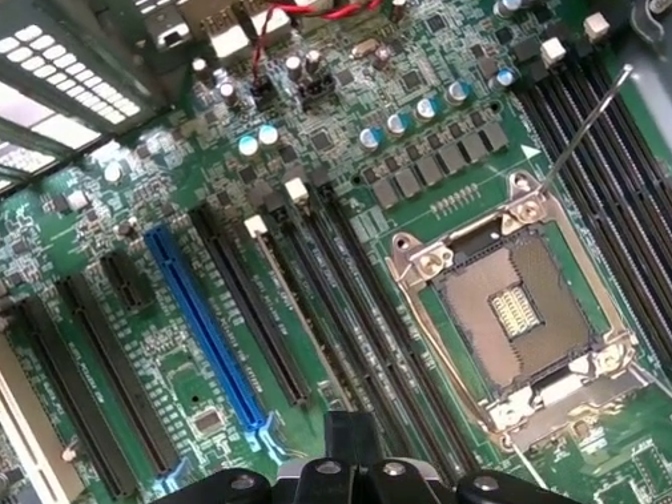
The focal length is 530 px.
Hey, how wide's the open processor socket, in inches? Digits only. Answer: 3.0
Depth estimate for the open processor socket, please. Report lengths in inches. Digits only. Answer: 8.6
